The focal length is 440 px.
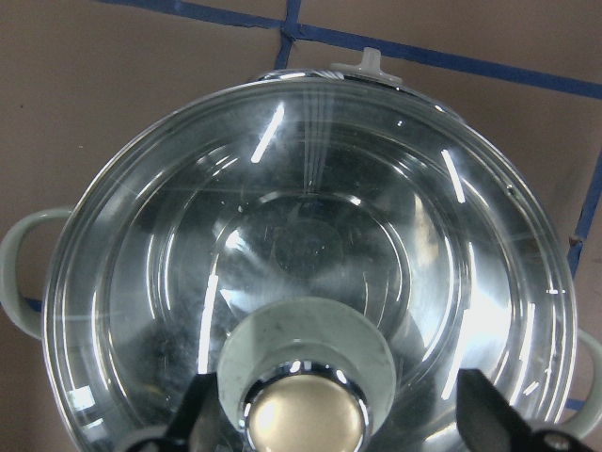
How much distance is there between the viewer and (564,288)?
189 mm

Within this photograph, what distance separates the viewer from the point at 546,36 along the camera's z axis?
299 mm

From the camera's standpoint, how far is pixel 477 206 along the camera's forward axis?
0.647 ft

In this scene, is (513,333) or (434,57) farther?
(434,57)

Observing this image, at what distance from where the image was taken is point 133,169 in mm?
185

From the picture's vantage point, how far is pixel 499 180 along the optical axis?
0.612 ft

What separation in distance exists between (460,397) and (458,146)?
0.101m

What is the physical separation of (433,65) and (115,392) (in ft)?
0.922

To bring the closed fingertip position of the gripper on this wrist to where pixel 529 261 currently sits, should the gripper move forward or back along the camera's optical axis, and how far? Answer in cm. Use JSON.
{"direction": "forward", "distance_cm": 3.4}

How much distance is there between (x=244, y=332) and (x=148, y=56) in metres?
0.233

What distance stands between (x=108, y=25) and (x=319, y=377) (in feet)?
0.943

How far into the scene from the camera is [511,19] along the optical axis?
298 millimetres

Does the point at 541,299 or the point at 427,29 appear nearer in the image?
the point at 541,299

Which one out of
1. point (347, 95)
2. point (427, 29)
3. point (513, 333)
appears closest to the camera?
point (347, 95)

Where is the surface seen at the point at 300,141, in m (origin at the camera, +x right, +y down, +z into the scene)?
(-0.001, -0.039, 0.200)

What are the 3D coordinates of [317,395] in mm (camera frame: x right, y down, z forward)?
(5, 54, 141)

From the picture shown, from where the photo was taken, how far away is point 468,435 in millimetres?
137

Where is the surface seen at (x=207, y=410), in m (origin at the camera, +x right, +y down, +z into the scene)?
(-0.029, 0.055, 0.131)

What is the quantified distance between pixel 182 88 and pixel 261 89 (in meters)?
0.156

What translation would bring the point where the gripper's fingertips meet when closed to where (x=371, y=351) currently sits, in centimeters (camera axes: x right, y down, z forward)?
(1.4, -1.1, 0.3)

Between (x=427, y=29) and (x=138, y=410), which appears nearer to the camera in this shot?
(x=138, y=410)

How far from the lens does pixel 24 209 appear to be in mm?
330

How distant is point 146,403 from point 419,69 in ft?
0.885

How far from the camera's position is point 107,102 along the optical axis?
1.032 feet

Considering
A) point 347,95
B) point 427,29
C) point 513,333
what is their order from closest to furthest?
point 347,95 < point 513,333 < point 427,29

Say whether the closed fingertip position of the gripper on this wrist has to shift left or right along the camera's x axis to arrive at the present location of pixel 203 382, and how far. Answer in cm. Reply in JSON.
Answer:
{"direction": "left", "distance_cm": 4.3}

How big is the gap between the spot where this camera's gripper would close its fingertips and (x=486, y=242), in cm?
9.9
